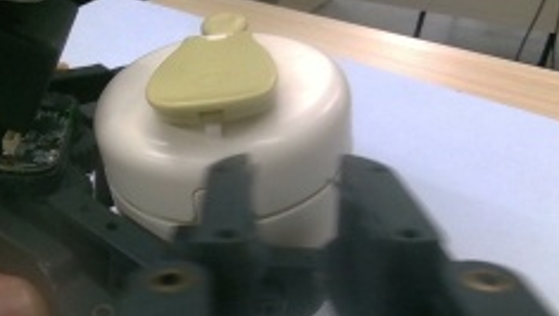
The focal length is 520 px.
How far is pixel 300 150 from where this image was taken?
132mm

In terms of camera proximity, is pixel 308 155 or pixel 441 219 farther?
pixel 441 219

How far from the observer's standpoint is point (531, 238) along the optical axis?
0.25 m

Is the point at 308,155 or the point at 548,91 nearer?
the point at 308,155

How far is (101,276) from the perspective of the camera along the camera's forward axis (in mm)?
131

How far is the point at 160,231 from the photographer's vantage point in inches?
5.47

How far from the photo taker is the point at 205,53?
0.487 ft

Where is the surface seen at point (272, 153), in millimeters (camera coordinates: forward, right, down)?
(130, -2, -1)

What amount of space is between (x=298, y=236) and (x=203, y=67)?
0.171 feet

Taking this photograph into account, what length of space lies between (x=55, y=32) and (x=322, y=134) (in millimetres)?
74

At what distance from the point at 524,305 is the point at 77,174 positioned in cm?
12.7

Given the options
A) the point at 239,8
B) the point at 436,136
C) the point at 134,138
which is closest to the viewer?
the point at 134,138

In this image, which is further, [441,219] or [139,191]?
[441,219]

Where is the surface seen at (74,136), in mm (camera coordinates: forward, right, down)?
(168, -68, -7)

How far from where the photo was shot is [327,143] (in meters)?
0.14

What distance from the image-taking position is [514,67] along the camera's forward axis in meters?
0.42

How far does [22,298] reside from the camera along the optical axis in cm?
11.4

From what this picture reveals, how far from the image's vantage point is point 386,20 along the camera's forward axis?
6.796 ft

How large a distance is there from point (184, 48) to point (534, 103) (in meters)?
0.31

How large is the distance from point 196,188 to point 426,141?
0.22 metres

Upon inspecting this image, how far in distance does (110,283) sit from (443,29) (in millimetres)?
2014

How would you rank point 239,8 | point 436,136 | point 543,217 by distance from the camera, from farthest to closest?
point 239,8
point 436,136
point 543,217

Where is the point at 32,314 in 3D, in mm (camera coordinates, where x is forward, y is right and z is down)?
(114, -57, 36)
